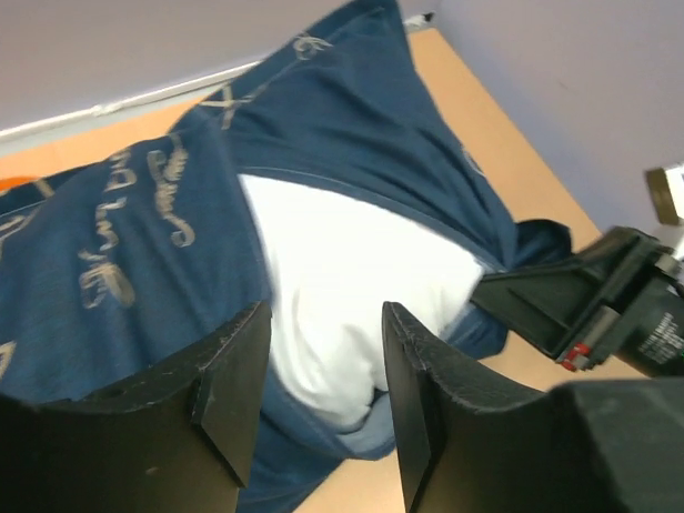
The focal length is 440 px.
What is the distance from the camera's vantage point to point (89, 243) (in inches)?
9.97

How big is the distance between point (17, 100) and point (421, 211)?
475mm

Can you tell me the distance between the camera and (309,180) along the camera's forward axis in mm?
305

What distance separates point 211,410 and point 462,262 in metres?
0.250

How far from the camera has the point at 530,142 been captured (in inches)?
26.65

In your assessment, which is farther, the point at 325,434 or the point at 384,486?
the point at 384,486

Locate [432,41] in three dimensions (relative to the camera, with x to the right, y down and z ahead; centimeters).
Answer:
(14.8, -35.1, 71.0)

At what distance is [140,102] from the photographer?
22.25 inches

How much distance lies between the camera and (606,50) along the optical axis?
0.531 metres

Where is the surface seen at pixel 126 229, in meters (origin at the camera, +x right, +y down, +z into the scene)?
(-0.129, -0.016, 0.258)

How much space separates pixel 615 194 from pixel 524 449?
67.1 cm

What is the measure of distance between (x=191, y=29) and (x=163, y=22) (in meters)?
0.036

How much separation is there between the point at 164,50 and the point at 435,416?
59.2cm

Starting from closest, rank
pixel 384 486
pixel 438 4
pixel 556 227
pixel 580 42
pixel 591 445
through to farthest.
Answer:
pixel 591 445 < pixel 556 227 < pixel 384 486 < pixel 580 42 < pixel 438 4

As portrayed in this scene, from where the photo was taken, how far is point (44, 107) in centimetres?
51.0

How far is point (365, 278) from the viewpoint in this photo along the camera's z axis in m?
0.289

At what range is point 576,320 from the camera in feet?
0.932

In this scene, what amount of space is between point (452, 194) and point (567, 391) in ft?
0.959

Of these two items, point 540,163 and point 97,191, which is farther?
point 540,163

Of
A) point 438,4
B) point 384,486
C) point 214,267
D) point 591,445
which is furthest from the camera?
point 438,4

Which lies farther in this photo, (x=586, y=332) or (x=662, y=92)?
(x=662, y=92)

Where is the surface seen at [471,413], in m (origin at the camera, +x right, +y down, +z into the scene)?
(0.015, 0.018, 0.051)

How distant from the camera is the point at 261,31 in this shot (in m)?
0.591
